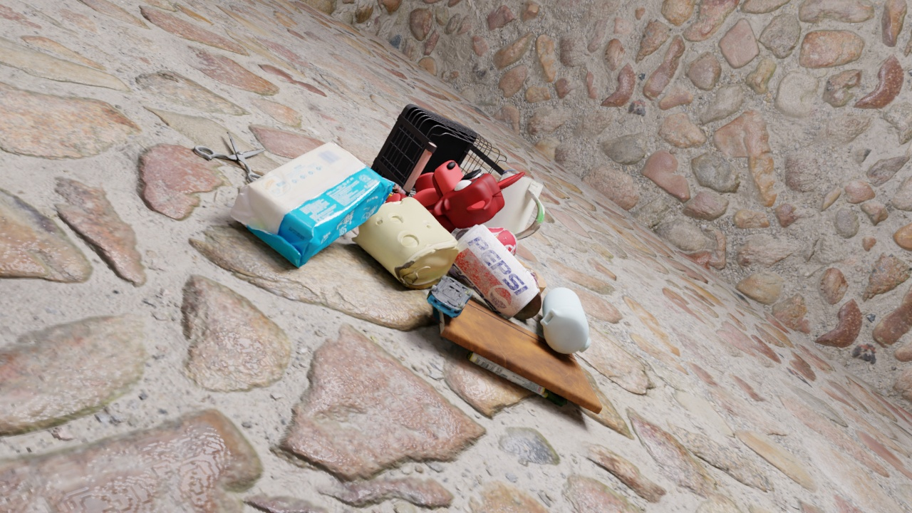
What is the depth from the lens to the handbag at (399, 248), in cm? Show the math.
Edges: (378, 209), (447, 273)
True size across the view ≈ 13.5 cm
Apparent size = √((447 − 378)² + (273 − 209)²) = 94 px
Focal length ≈ 650 px
Distance from the camera = focal length × true size ÷ apparent size = 650 × 13.5 ÷ 94 = 93.4 cm
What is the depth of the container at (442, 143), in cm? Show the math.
Edges: (398, 116), (501, 174)
True size across the view ≈ 23.1 cm
Apparent size = √((501 − 398)² + (174 − 116)²) = 118 px
Distance from the camera = focal length × true size ÷ apparent size = 650 × 23.1 ÷ 118 = 127.2 cm
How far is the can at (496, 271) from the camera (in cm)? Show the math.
Edges: (452, 233), (540, 305)
True size across the view ≈ 17.2 cm
Apparent size = √((540 − 452)² + (305 − 233)²) = 114 px
Distance from the camera = focal length × true size ÷ apparent size = 650 × 17.2 ÷ 114 = 98.1 cm
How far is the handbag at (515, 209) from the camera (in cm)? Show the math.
Edges: (536, 180), (509, 231)
True size across the view ≈ 10.5 cm
Apparent size = √((536 − 509)² + (231 − 180)²) = 58 px
Distance from the camera = focal length × true size ÷ apparent size = 650 × 10.5 ÷ 58 = 117.7 cm
